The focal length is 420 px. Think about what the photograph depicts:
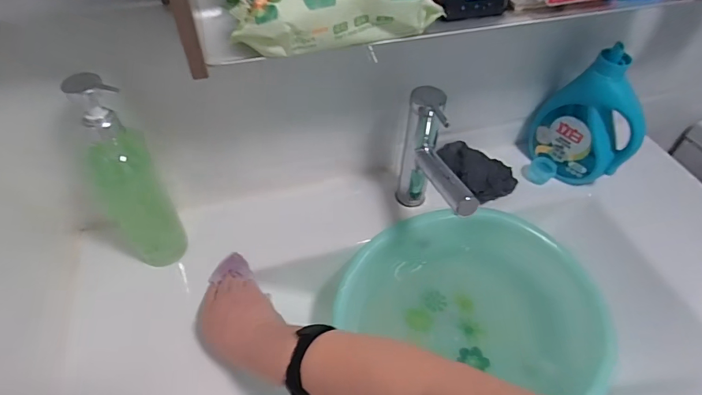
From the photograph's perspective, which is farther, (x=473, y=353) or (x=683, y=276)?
(x=683, y=276)

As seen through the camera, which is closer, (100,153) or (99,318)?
(100,153)

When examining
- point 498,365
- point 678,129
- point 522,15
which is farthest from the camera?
point 678,129

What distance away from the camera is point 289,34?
14.43 inches

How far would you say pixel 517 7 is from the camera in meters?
0.46

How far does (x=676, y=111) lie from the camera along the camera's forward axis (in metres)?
0.88

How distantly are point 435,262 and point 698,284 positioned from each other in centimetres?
45.1

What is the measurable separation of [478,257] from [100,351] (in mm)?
565

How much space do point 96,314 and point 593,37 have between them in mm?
827

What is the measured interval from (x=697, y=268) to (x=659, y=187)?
0.18 metres

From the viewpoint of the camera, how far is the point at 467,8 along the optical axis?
441 millimetres

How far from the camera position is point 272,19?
0.36 metres

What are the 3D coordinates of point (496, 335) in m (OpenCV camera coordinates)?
(0.231, 0.219, 0.669)

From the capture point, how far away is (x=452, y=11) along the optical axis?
441mm

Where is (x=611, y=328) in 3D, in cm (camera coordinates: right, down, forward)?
(34.8, 17.5, 56.2)

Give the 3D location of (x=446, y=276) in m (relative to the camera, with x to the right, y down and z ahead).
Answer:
(0.163, 0.135, 0.717)

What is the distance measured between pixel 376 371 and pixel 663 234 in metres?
0.75

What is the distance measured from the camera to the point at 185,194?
24.78 inches

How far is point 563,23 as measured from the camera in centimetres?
61.1

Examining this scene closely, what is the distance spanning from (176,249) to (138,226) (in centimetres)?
6.7

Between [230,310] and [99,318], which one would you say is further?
[99,318]

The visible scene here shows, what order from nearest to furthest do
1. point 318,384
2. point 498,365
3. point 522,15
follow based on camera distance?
point 318,384
point 522,15
point 498,365

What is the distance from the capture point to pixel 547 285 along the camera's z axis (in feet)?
2.08
